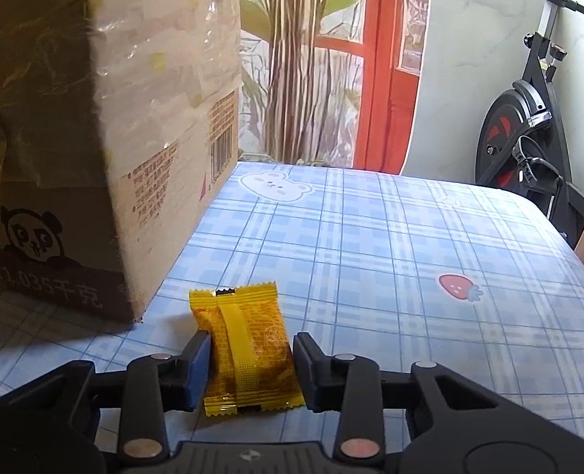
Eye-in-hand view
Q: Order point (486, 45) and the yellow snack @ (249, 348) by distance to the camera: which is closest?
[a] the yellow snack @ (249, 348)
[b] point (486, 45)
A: [a] the yellow snack @ (249, 348)
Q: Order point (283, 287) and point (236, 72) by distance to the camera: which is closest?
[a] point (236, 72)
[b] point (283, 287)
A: [b] point (283, 287)
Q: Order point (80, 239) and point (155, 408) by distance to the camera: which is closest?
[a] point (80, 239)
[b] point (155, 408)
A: [b] point (155, 408)
